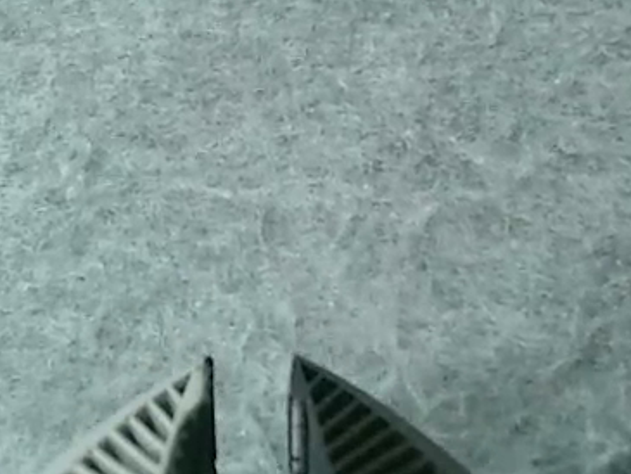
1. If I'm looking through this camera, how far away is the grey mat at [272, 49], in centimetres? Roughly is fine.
21
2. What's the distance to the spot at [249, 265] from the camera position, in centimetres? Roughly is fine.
18
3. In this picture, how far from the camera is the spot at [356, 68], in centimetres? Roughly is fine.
21
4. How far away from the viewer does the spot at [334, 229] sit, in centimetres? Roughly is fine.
19
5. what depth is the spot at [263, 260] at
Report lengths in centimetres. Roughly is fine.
19
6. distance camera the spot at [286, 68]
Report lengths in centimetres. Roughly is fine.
21
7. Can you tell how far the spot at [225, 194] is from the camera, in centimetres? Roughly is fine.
19
